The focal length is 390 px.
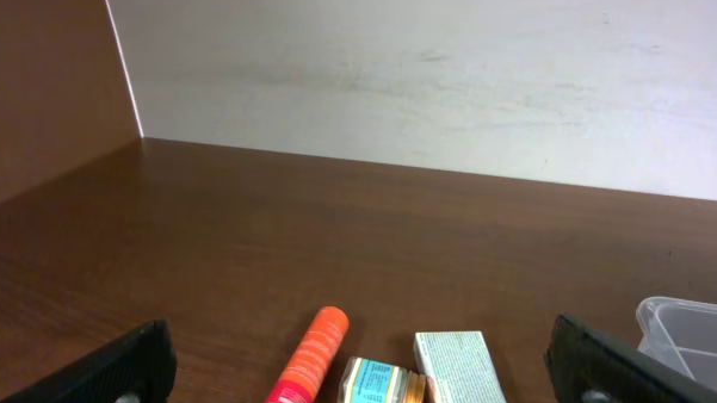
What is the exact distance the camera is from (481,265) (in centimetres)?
40.9

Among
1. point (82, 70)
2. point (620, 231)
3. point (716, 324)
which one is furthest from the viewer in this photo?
point (82, 70)

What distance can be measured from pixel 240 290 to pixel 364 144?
342mm

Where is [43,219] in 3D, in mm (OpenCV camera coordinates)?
(-383, 23, 473)

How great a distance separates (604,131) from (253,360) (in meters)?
0.54

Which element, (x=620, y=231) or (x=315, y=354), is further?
(x=620, y=231)

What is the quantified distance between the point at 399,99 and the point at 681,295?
417 millimetres

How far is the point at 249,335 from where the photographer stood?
321mm

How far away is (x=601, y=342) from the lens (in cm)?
7.6

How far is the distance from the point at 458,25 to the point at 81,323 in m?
0.54

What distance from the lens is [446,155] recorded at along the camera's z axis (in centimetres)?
61.1

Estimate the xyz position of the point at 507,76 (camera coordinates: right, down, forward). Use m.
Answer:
(0.209, -0.175, 0.538)

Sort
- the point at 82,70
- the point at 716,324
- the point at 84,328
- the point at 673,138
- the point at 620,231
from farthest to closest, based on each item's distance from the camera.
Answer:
the point at 82,70
the point at 673,138
the point at 620,231
the point at 84,328
the point at 716,324

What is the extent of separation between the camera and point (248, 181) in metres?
0.58

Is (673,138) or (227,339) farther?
(673,138)

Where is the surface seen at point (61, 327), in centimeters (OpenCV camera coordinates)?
(-24.8, 10.5, 32.5)

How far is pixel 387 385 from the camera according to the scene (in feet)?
0.79

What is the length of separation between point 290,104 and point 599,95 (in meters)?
0.46

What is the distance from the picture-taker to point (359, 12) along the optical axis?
54.3 cm

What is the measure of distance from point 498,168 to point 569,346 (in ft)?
1.81

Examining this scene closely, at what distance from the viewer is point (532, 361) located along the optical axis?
302mm

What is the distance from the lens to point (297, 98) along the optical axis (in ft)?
2.05

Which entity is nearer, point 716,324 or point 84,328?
point 716,324
